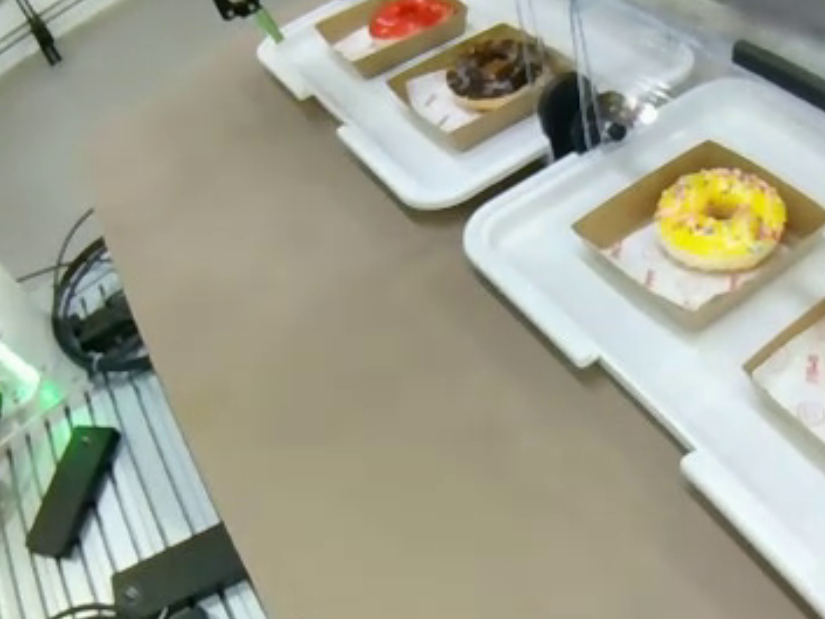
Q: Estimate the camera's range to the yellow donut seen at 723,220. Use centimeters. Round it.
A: That's 58 centimeters.
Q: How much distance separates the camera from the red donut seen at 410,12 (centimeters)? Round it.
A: Maybe 85 centimeters.
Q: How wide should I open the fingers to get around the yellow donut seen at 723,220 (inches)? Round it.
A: Around 4 inches across.
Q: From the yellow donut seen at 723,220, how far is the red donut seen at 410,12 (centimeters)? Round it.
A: Estimated: 49 centimeters.
